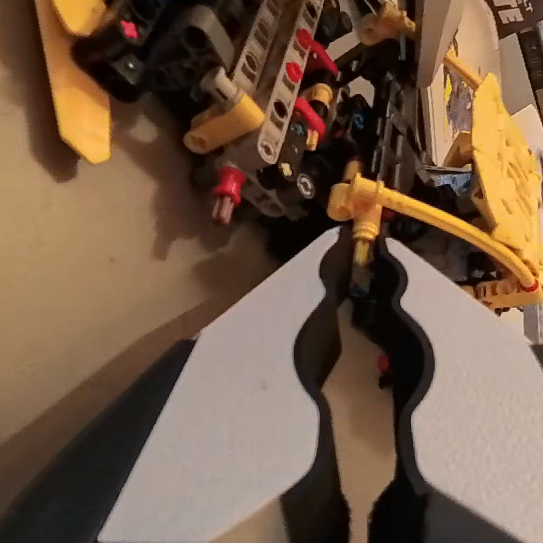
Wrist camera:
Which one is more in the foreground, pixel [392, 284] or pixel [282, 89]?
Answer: pixel [392, 284]
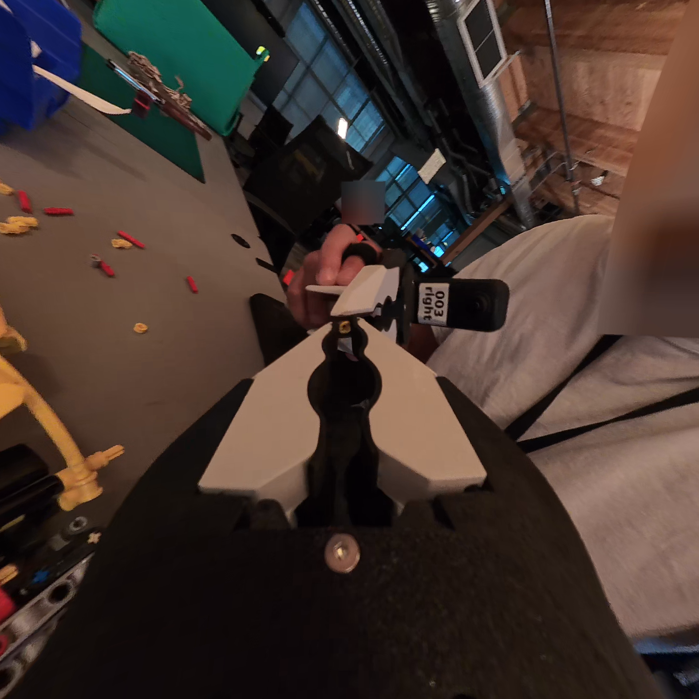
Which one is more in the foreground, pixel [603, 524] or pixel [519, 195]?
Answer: pixel [603, 524]
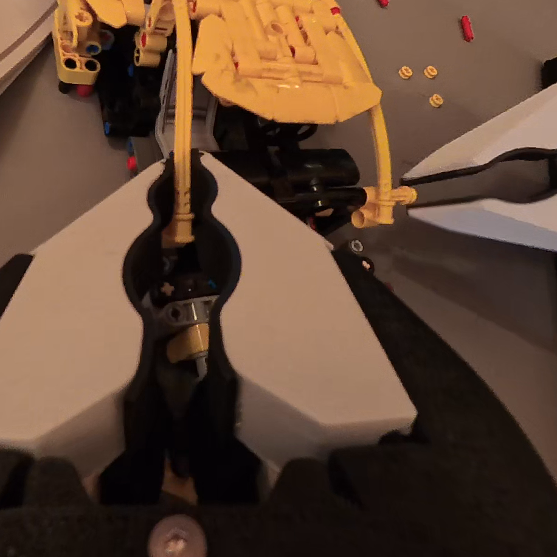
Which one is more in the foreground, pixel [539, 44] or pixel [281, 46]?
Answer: pixel [281, 46]
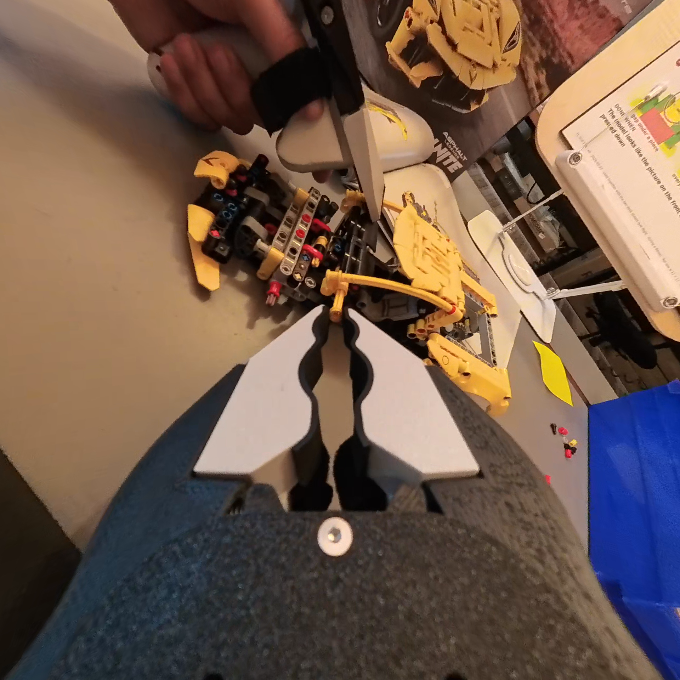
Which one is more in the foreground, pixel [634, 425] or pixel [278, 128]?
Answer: pixel [278, 128]
